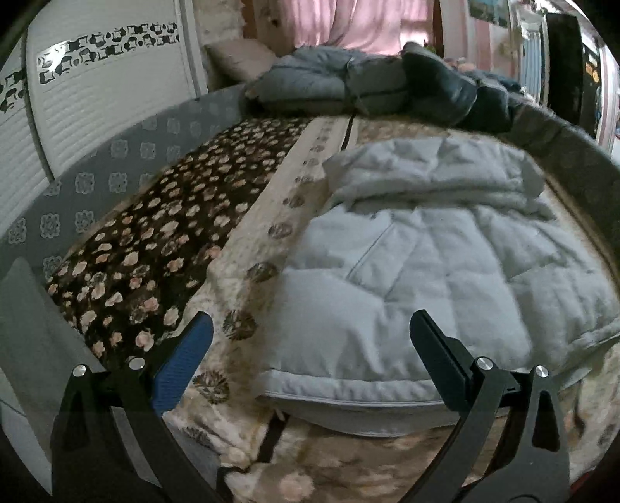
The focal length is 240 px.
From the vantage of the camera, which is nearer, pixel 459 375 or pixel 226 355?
pixel 459 375

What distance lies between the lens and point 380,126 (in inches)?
33.86

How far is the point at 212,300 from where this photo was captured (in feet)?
1.077

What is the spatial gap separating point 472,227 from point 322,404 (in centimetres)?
30.9

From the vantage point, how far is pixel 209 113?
3.111ft

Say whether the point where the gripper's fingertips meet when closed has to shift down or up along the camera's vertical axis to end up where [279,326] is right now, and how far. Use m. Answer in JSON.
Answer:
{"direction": "down", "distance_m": 0.040}

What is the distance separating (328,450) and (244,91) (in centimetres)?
157.6

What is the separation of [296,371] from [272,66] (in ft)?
4.581

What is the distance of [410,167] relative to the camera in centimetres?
35.8

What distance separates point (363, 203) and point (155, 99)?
1.241 m

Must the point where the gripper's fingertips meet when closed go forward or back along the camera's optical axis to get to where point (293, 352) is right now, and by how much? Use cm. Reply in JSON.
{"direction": "forward", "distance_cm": 6.6}

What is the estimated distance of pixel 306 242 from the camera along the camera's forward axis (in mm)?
302

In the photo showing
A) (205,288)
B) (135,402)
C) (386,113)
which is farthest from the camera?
(386,113)

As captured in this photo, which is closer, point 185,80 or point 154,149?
point 154,149

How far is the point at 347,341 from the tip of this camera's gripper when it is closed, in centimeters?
8.8

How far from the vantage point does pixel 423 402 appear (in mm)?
154

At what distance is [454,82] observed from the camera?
74.4 cm

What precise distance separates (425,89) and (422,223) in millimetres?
938

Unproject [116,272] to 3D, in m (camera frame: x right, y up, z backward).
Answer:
(-0.404, -0.052, -0.379)

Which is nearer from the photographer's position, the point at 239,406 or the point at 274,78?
the point at 239,406

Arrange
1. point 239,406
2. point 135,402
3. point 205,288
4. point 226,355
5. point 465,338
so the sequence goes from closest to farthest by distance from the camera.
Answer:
point 135,402, point 465,338, point 239,406, point 226,355, point 205,288

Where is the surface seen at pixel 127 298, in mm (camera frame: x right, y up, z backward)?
(-328, -93, -331)

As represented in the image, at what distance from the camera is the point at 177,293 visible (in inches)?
13.56

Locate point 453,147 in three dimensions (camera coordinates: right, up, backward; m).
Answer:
(0.275, 0.192, -0.370)

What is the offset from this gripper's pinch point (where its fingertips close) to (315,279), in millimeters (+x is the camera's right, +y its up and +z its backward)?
(7, 0, -125)

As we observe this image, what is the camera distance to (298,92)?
3.348 feet

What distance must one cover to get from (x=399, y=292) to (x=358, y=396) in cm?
11.3
